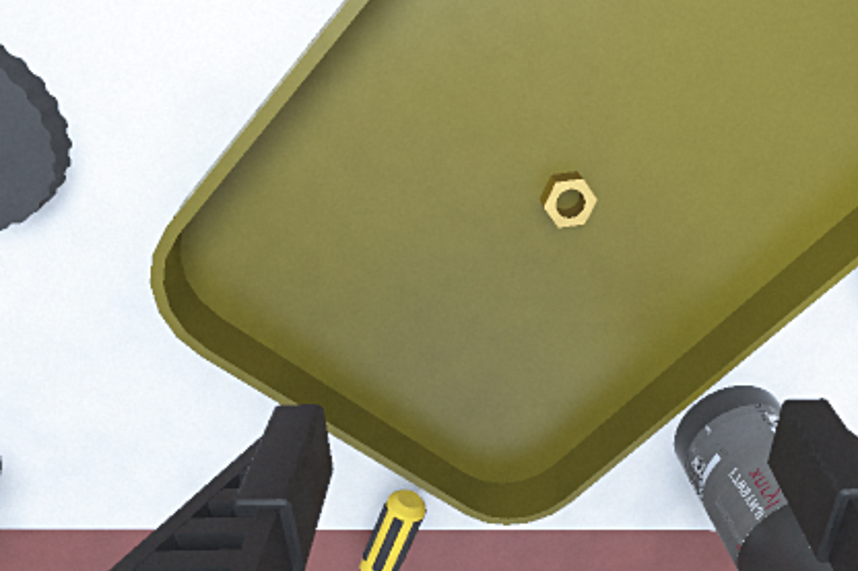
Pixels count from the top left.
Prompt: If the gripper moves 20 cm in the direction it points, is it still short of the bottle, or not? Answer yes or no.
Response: No

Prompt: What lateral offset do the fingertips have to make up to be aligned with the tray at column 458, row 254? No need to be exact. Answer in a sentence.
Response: For the fingers to line up with the tray, the hand should shift 2 cm to the left.

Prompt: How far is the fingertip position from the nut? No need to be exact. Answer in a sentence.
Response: The nut is located 14 cm from the end effector's fingertips.

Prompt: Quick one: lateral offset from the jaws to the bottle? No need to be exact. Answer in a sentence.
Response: The left-right offset of the bottle with respect to the end effector is 8 cm to the right.

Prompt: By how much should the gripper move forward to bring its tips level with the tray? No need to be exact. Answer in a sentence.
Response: The tray lies ahead of the gripper tips, along the gripper axis, by 14 cm.

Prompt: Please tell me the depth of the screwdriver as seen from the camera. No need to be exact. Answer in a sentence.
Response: In camera coordinates, the screwdriver has a depth of 31 cm.

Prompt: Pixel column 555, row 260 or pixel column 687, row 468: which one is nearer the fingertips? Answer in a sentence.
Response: For pixel column 555, row 260 versus pixel column 687, row 468, the item nearer the tool tip is pixel column 555, row 260.

